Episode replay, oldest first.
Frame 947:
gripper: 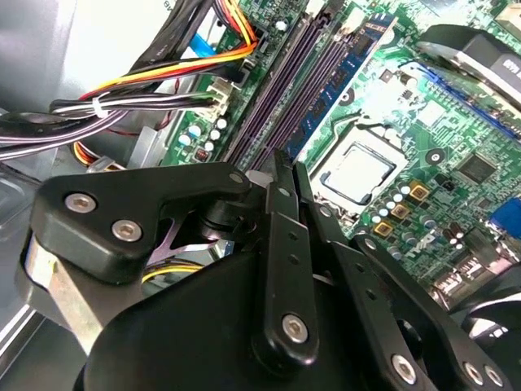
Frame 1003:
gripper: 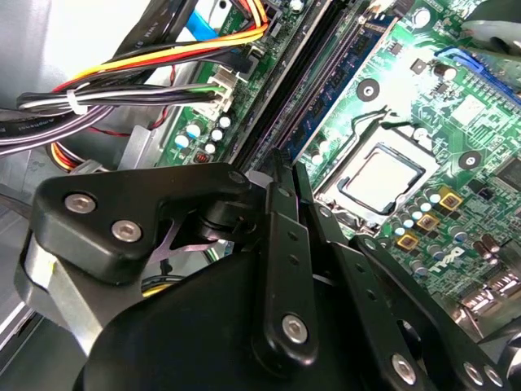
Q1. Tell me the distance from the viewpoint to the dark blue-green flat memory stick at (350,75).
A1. roughly 16.2 cm

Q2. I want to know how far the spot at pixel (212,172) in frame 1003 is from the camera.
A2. roughly 11.3 cm

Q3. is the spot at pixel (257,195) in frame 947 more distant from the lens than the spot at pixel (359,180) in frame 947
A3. no

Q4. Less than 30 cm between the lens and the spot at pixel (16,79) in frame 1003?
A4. yes

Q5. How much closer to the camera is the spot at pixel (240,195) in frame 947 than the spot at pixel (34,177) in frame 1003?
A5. 5.3 cm

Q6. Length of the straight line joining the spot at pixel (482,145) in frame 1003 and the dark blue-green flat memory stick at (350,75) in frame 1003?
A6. roughly 8.7 cm

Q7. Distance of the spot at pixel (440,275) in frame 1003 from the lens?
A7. roughly 23.0 cm

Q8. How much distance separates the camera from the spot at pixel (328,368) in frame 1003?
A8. roughly 6.9 cm

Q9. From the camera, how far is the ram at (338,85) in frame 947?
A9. roughly 16.4 cm

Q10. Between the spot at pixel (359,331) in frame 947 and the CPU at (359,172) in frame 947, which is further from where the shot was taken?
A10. the CPU at (359,172) in frame 947

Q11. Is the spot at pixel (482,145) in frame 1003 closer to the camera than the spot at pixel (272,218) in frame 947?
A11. no

